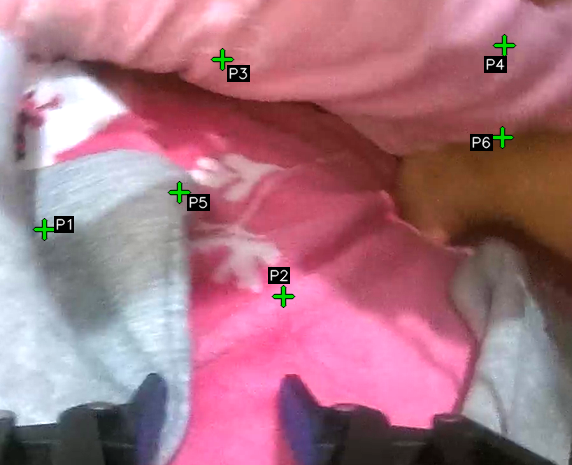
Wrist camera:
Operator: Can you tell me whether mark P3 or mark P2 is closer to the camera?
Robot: mark P2
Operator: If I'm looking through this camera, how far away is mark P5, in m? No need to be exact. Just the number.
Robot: 0.21
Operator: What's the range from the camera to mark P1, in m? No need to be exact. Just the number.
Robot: 0.19
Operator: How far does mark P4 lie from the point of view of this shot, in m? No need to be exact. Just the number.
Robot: 0.21
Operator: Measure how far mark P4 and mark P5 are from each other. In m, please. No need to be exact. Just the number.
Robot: 0.18
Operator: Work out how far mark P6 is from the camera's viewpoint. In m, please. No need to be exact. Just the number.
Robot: 0.26
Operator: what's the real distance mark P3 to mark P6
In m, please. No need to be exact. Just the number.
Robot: 0.17
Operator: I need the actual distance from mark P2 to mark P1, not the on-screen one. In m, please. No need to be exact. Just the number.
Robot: 0.11
